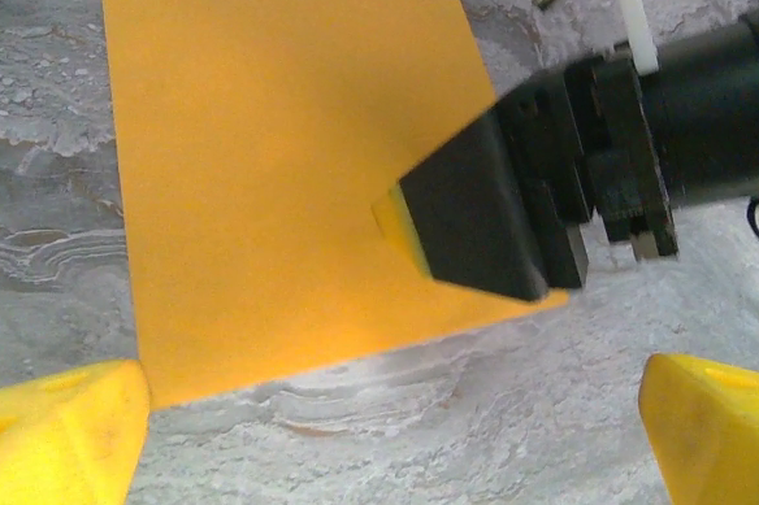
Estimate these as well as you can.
The in-plane displacement between the gripper axis and the orange-yellow paper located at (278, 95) amounts to five centimetres left and one centimetre up.
In the gripper's forward direction, the gap from the tips to the orange-yellow paper measures sixteen centimetres.
